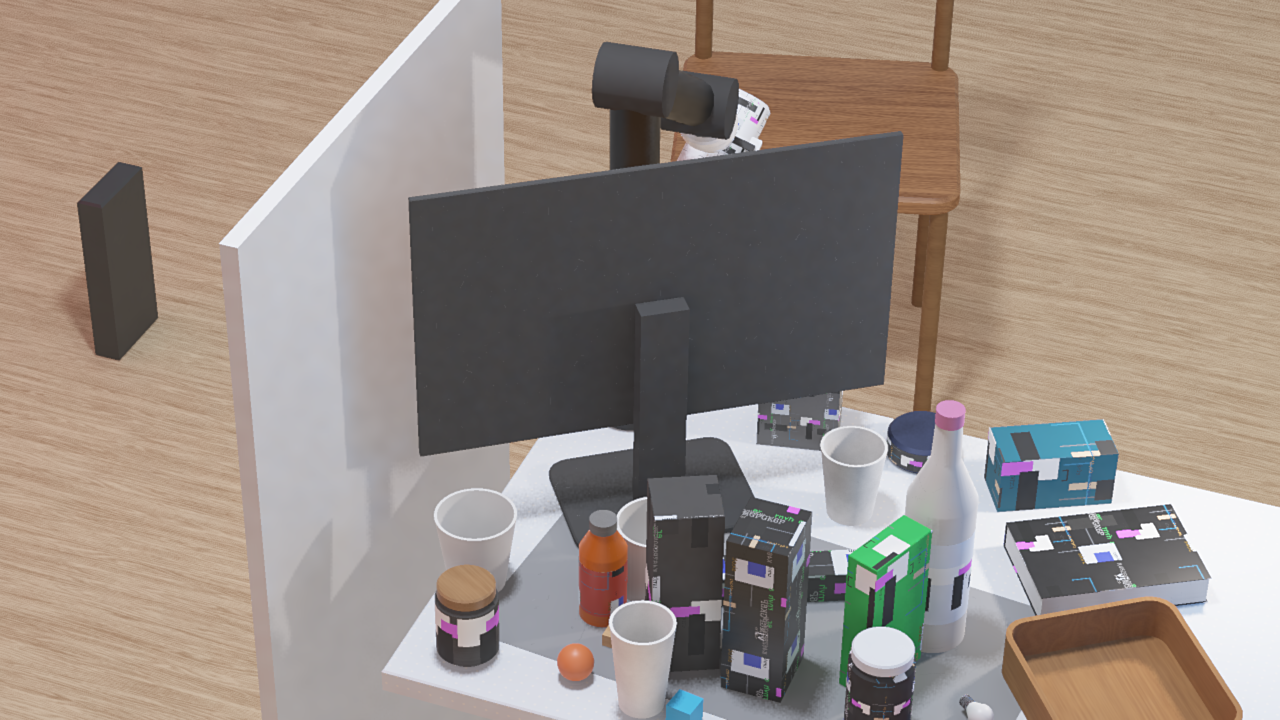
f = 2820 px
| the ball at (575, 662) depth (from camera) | 9.8 ft |
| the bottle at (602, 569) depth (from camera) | 9.9 ft |
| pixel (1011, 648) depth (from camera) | 9.8 ft |
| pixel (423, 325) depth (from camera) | 9.9 ft |
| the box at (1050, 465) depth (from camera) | 10.5 ft |
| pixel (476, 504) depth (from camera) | 10.2 ft |
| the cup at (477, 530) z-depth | 10.3 ft |
